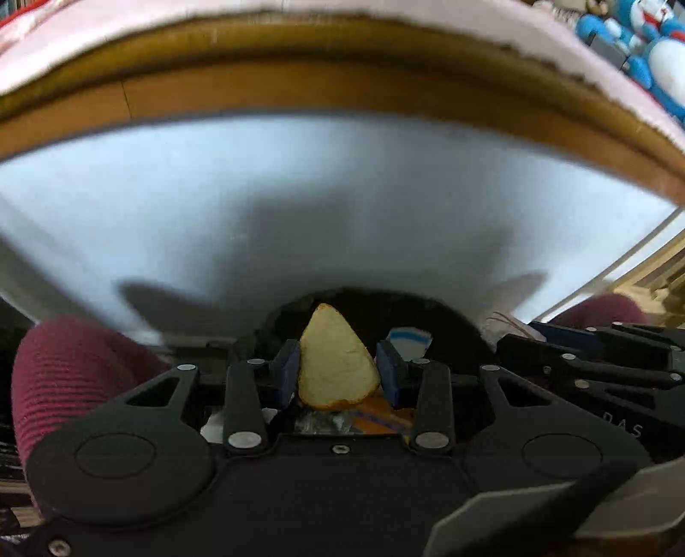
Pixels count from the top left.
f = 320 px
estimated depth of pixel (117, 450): 0.05 m.
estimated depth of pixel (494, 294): 0.49 m.
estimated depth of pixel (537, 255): 0.39 m.
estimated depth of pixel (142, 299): 0.43 m.
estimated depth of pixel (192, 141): 0.21 m.
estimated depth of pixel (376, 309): 0.37 m.
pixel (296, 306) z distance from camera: 0.34 m.
